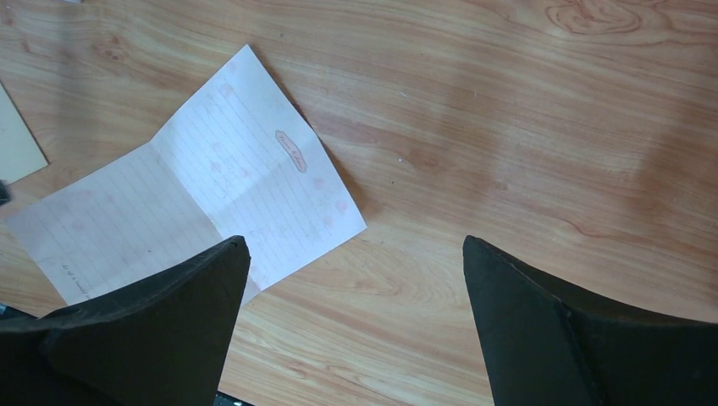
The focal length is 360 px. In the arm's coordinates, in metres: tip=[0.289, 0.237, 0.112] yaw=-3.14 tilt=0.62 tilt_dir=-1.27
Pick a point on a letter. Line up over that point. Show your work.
Letter: at (196, 204)
Where the gripper would land: (378, 187)
Offset right in the picture ≈ -0.142 m
Offset up in the picture ≈ -0.021 m
Picture right, in the arm's axes = (cos(yaw), sin(yaw)) = (cos(-3.14), sin(-3.14)) = (-1.000, -0.002)
Picture up, in the arm's axes = (-sin(yaw), cos(yaw)) = (0.002, -1.000)
Move = offset right × picture right + offset up × picture up = -0.142 × (-1.000, -0.002) + (-0.021) × (0.002, -1.000) = (0.142, 0.021) m
Target = tip + move = (0.289, 0.237) + (0.142, 0.021) = (0.431, 0.258) m
Distance to move = √(0.142² + 0.021²) = 0.144 m
Lined up to begin with (within 0.02 m)? 0.144 ≥ 0.02, so no
